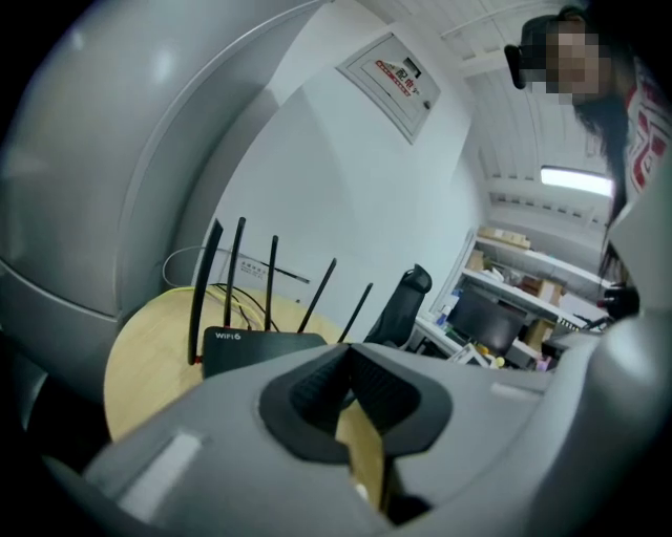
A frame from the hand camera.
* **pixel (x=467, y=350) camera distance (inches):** 7.5
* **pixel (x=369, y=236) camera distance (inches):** 25.0
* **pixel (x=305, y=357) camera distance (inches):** 3.3
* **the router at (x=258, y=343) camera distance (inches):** 9.0
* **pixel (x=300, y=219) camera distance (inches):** 19.8
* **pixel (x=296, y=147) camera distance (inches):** 16.4
